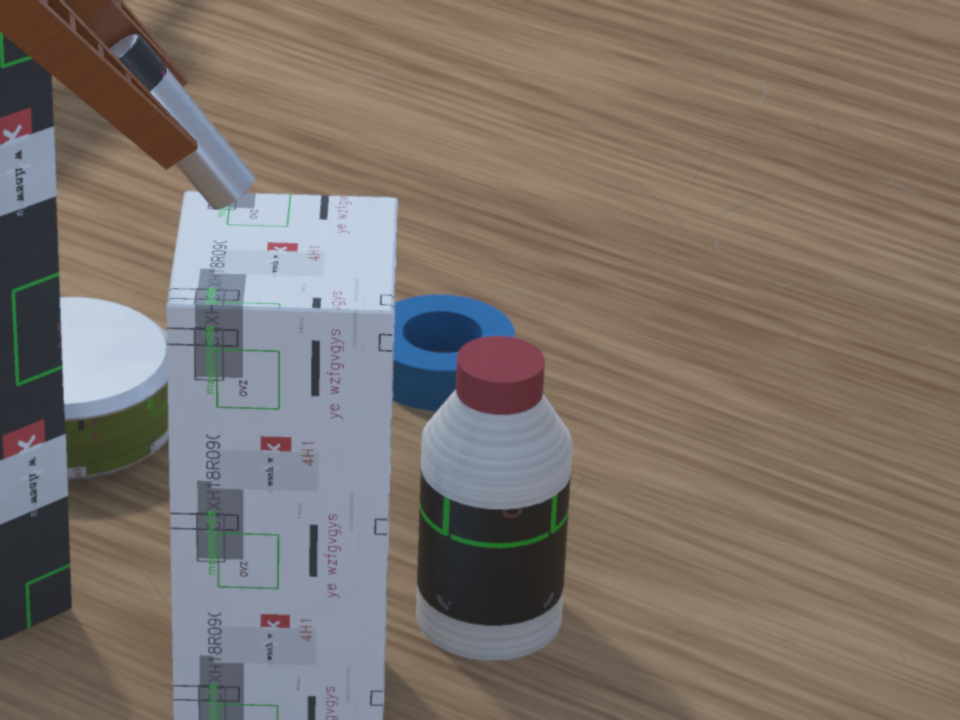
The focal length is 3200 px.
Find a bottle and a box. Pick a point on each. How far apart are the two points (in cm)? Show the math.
Bottle: at (493, 507), depth ~ 108.8 cm
Box: at (281, 455), depth ~ 98.8 cm
Offset across the image ~ 6.9 cm
Depth offset = 108.8 - 98.8 = 10.0 cm
Straight-line distance = sqrt(offset across the image**2 + depth offset**2) = sqrt(6.9**2 + 10.0**2) = 12.1 cm
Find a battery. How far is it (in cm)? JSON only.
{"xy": [212, 151], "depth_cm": 83.7}
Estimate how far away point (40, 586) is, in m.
1.122
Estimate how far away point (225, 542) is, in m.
1.005
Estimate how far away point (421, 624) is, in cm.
113.4
